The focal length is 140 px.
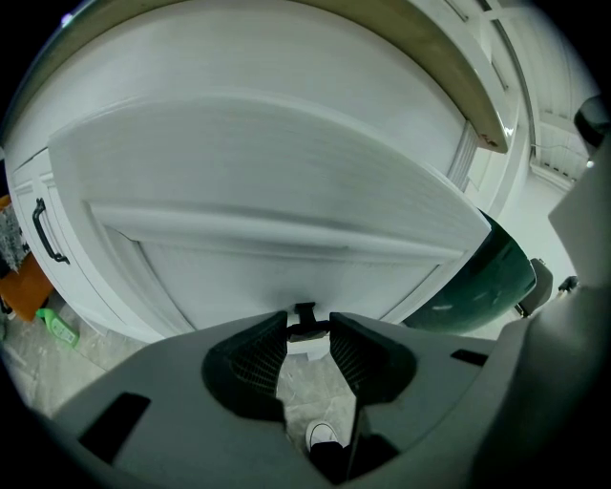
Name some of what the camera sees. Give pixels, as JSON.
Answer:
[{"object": "white drawer", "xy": [268, 182]}, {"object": "little black handle", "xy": [305, 311]}]

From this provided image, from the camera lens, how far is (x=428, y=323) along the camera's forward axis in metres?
0.546

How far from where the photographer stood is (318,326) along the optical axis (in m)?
0.094

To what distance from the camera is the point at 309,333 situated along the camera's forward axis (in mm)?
92

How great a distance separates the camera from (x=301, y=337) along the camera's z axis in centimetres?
9.2

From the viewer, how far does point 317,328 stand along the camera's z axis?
0.307ft
